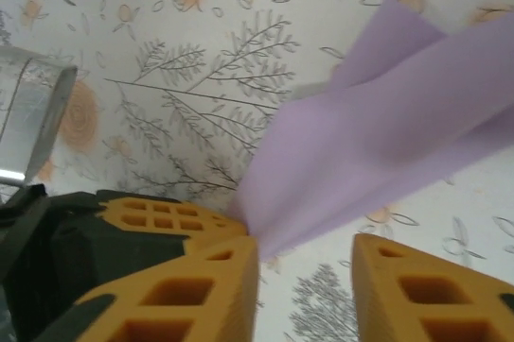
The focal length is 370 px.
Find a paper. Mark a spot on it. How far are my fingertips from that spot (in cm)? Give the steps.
Where the fingertips would meet: at (306, 254), depth ≈ 9.4 cm
Paper: at (419, 104), depth ≈ 14.0 cm
Ahead = object depth - fingertip depth = 14.0 - 9.4 = 4.6 cm
Right of the fingertips ≈ 4.3 cm
Down from the fingertips ≈ -3.9 cm
Distance = √(ahead² + right² + down²) = √(4.6² + 4.3² + (-3.9)²) = 7.4 cm
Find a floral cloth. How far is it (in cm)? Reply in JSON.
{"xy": [194, 5], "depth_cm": 18.4}
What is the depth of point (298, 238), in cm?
17.1
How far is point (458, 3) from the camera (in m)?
0.132
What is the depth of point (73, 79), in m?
0.143
